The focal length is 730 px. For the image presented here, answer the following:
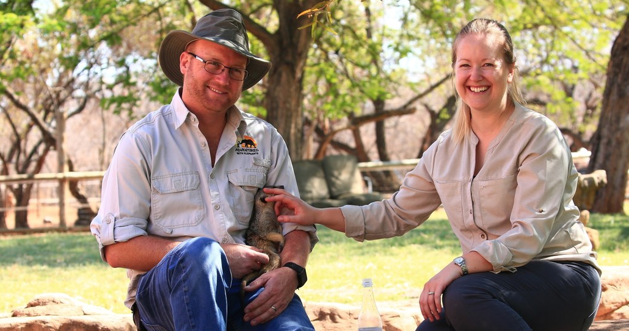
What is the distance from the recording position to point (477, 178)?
10.1 feet

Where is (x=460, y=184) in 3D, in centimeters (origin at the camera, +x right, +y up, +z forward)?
(63, -8, 312)

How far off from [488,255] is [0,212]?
15876 mm

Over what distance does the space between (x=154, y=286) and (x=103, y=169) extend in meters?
22.4

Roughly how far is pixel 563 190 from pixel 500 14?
16.9 metres

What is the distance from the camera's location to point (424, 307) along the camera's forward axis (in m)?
2.93

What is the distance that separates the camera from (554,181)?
9.52ft

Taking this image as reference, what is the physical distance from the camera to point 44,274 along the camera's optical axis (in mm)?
8324

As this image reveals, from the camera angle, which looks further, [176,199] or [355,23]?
[355,23]

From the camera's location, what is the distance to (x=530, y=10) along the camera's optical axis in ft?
49.0

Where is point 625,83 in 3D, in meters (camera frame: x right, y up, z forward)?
(5.33, 1.41, 12.37)

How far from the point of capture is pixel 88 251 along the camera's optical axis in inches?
408

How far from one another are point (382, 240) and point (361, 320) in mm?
6901

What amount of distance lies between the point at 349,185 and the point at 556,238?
11.9 metres

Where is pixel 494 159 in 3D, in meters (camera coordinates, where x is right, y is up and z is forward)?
(0.75, 0.03, 3.04)

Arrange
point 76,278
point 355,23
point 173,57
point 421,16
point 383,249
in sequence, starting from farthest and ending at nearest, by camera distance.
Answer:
1. point 355,23
2. point 421,16
3. point 383,249
4. point 76,278
5. point 173,57

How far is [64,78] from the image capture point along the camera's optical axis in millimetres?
22433

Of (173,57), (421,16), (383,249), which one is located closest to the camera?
(173,57)

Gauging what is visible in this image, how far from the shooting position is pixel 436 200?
3.47m

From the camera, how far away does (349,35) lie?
1679 centimetres

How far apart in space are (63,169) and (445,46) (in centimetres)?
1020

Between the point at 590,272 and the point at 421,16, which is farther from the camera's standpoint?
the point at 421,16
